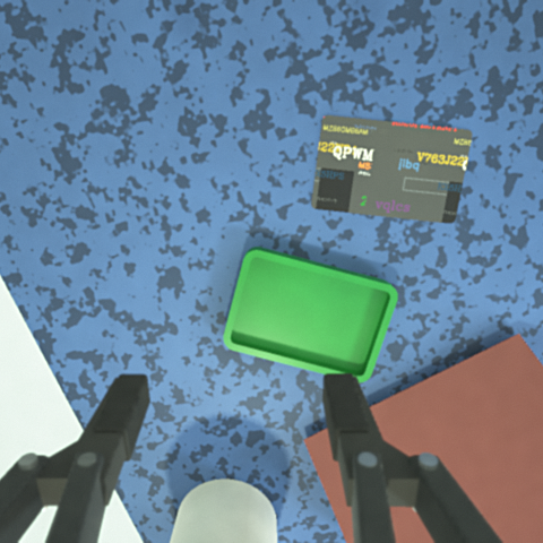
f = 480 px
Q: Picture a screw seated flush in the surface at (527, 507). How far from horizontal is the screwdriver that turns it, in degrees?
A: around 48°
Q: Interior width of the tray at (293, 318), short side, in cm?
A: around 6 cm
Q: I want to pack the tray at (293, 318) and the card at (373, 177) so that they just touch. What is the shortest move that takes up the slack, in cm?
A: around 3 cm
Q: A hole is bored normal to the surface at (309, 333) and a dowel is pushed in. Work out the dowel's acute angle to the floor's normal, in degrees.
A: around 0°
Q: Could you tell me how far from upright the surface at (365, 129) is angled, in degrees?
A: around 90°
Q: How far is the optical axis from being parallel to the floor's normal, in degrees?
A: around 13°
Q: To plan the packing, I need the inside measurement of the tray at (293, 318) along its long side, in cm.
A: around 9 cm
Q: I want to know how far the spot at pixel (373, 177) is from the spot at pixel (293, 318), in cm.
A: around 10 cm
